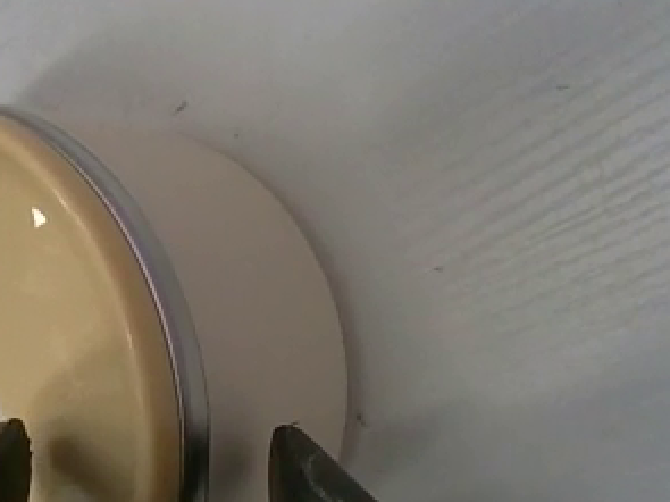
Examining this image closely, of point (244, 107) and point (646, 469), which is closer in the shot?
point (646, 469)

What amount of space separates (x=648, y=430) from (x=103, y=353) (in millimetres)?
99

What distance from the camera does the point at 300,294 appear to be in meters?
0.18

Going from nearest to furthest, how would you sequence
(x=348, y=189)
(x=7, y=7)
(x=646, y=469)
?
(x=646, y=469), (x=348, y=189), (x=7, y=7)

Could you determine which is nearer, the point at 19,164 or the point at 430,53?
the point at 19,164

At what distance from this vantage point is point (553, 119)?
17.4 cm

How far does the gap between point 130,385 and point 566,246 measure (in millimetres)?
87

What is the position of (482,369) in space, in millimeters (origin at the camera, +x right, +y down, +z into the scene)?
(28, 23, 180)

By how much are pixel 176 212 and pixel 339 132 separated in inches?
2.12

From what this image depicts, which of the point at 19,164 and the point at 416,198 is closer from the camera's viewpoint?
the point at 19,164

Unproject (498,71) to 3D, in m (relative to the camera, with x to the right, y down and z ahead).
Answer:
(0.030, -0.033, 0.178)

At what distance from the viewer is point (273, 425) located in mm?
156

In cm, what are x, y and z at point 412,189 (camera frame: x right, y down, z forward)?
(1.5, -1.2, 18.6)

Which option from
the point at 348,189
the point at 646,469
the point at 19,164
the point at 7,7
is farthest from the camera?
the point at 7,7

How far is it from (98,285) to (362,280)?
0.243 feet

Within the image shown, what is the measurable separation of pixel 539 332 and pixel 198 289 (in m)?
0.07

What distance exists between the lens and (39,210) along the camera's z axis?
134 millimetres

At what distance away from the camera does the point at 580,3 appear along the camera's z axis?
172mm

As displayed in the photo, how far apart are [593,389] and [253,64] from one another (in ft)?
0.32

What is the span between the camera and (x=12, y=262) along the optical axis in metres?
0.14

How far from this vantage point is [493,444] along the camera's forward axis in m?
0.18

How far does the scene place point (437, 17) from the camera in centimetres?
18.4

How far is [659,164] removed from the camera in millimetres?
166
